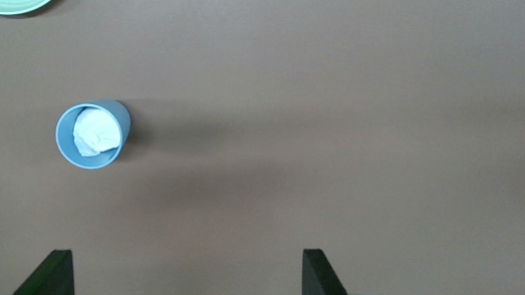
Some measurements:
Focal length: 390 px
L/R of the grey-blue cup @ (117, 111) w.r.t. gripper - Left.
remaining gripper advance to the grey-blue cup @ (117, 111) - 33.2 centimetres.
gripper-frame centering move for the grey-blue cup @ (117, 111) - Left: 11.2 centimetres / up: 3.2 centimetres.
